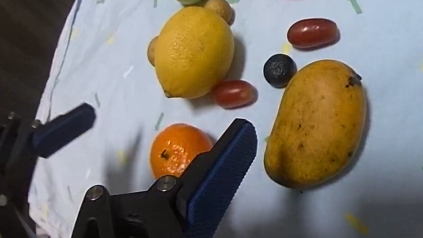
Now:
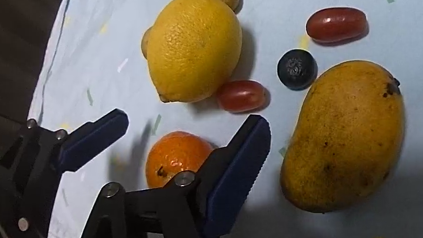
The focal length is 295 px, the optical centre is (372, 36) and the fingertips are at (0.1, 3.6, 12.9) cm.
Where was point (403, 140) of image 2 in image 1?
[367, 127]
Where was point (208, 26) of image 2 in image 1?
[206, 34]
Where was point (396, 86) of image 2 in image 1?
[358, 80]
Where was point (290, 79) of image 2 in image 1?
[273, 78]
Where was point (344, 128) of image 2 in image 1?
[313, 113]
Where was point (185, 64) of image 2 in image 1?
[187, 64]
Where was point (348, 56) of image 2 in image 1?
[320, 57]
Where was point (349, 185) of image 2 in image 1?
[318, 161]
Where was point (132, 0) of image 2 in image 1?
[137, 14]
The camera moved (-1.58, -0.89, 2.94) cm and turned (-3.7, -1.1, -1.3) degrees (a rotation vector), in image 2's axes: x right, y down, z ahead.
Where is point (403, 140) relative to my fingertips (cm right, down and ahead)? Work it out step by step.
Same point in image 1: (367, 127)
Lens distortion: small
With the camera's turn undone = (367, 127) rotated by (3.7, 1.1, 1.3) degrees = (371, 106)
Shift in y = 106 − 140 = -34 px
Pixels from centre = 106 − 36 = 70 px
Depth = (focal length × move down − pixels from centre × move ahead) / shift = (295 × (-0.89) − 70 × 2.94) / (-34) = (-262.55 − 205.8) / (-34) = -468.35 / (-34) = 13.8 cm
Right of the camera ≈ 1.5 cm
Down from the camera ≈ 5.1 cm
From the fingertips = (right, down, depth) − fingertips = (1.5, 5.1, 13.8) − (0.1, 3.6, 12.9) = (1.4, 1.5, 0.9) cm
Is that point where the fingertips would close? maybe
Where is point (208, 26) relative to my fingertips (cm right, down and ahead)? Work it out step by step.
Same point in image 1: (206, 34)
Lens distortion: too large to triangulate
Depth ≈ 12.8 cm
Right of the camera ≈ -8.0 cm
Down from the camera ≈ -0.5 cm
From the fingertips = (right, down, depth) − fingertips = (-8.0, -0.5, 12.8) − (0.1, 3.6, 12.9) = (-8.1, -4.1, -0.1) cm
Is that point where the fingertips would close? no
